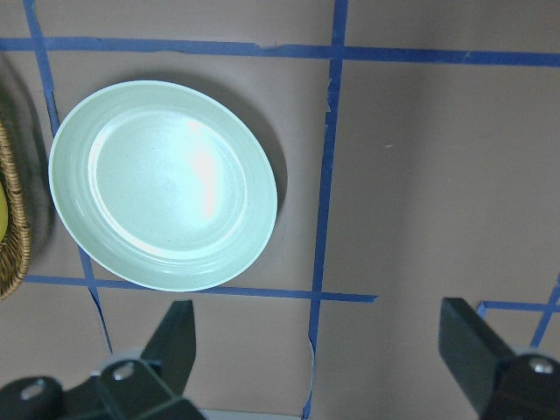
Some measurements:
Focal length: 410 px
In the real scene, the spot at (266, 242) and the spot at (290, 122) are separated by 10.5 cm, point to point.
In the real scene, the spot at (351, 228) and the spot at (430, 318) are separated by 13.8 cm, point to point.
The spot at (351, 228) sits 38.2 cm from the camera.
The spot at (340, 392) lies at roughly 48.2 cm from the camera.
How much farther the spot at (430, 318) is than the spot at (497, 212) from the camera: 5.8 cm.
